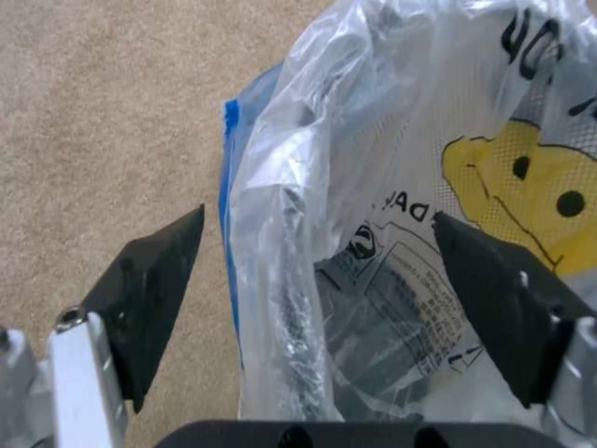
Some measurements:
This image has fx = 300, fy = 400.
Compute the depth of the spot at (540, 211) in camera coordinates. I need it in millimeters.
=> I'd estimate 191 mm.
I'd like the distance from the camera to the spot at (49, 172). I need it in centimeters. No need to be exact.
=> It's about 35 cm away.
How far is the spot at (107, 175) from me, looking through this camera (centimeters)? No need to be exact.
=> I'd estimate 36 cm.
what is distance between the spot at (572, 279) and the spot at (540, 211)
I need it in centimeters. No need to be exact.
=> Just about 4 cm.
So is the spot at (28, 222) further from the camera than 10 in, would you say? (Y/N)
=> Y
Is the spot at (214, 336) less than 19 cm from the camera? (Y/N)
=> N
